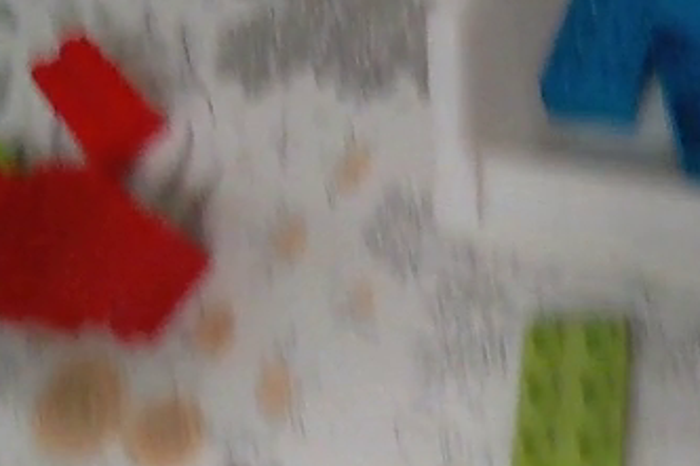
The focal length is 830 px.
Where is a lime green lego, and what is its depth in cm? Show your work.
Pixel: (576, 357)
Edge pixels: (520, 399), (627, 405)
Apparent size = sqrt((627 - 520)^2 + (405 - 399)^2) = 107 px
Actual size ≈ 3.1 cm
Distance = focal length * actual size / apparent size = 830 * 3.1 / 107 = 24.0 cm
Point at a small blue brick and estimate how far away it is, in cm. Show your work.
Pixel: (599, 66)
Edge pixels: (556, 42), (647, 59)
Apparent size = sqrt((647 - 556)^2 + (59 - 42)^2) = 93 px
Actual size ≈ 3.2 cm
Distance = focal length * actual size / apparent size = 830 * 3.2 / 93 = 28.6 cm
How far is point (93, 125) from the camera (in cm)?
33.0
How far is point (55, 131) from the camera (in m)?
0.363
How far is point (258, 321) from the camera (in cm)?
29.4
